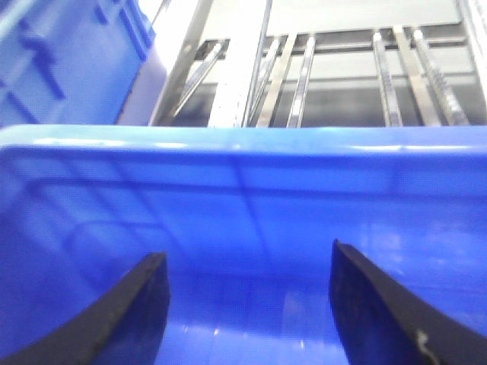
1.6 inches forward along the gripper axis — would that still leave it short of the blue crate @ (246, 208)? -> Yes
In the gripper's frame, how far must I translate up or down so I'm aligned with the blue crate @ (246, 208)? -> Down 0.8 inches
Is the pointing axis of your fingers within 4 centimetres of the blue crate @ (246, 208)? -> Yes
